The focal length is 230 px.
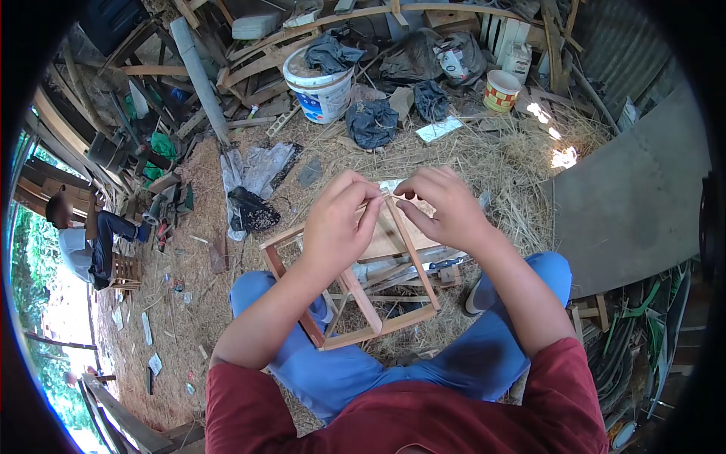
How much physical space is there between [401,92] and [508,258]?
103.7cm

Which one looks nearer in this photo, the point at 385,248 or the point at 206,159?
the point at 385,248

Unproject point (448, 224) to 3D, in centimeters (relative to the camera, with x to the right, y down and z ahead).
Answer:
(10.7, -0.8, 28.0)

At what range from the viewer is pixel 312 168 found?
3.389 feet

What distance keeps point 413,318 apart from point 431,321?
1.663 feet

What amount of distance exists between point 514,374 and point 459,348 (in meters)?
0.139

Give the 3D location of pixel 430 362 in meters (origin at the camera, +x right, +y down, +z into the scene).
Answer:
(0.156, 0.311, 0.467)

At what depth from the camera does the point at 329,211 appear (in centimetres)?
25.7

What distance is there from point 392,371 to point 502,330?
0.265 m

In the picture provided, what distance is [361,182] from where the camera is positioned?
0.935ft

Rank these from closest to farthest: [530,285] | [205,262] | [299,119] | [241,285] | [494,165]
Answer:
[530,285], [241,285], [494,165], [205,262], [299,119]

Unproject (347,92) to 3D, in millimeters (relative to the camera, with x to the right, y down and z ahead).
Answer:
(-79, -635, 936)

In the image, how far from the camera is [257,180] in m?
1.015

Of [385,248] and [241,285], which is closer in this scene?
[241,285]

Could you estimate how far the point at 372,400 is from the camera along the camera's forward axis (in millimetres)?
327

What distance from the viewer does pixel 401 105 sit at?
3.283ft

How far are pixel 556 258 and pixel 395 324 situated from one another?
1.095ft

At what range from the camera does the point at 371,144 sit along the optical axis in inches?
39.15

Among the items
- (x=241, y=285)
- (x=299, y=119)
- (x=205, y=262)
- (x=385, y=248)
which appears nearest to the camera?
(x=241, y=285)

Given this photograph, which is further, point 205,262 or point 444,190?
point 205,262

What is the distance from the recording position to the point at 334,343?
36.7 centimetres

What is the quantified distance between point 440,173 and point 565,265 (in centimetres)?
31.9

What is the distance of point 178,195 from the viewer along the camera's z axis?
0.966 metres
